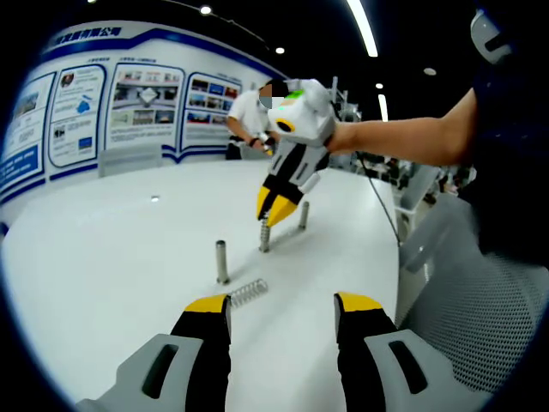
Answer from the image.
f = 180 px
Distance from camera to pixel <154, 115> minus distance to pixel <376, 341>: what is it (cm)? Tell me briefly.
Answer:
Just about 147.0 cm.
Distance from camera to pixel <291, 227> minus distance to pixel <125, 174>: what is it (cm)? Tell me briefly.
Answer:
Just about -30.4 cm.
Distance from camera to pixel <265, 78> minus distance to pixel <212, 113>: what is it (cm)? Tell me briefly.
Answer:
Just about 49.3 cm.
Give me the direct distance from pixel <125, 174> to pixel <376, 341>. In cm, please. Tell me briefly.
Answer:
approx 106.9 cm
